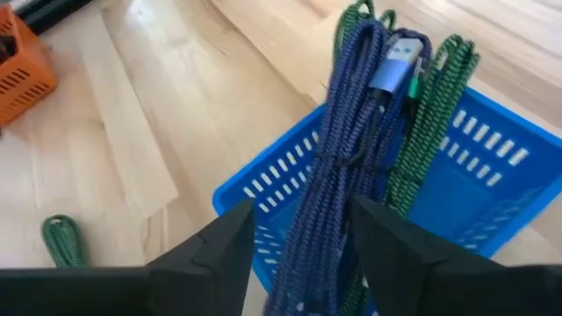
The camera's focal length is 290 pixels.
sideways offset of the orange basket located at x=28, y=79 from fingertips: Left: 31.1 cm.
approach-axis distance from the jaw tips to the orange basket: 25.4 cm.
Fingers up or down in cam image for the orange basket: Up.
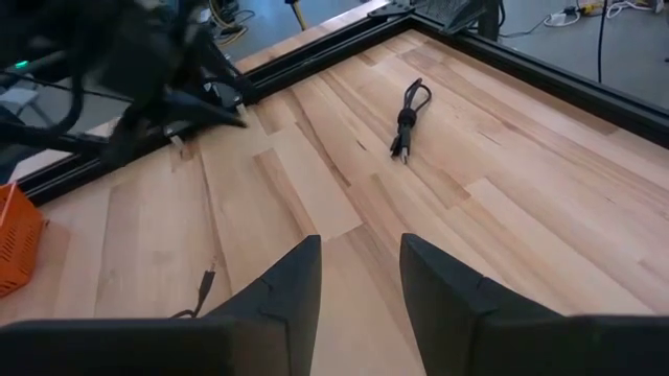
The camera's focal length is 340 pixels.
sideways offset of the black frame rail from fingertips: Right: 26.1 cm.
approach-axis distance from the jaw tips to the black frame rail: 21.3 cm.
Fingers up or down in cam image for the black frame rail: Up.
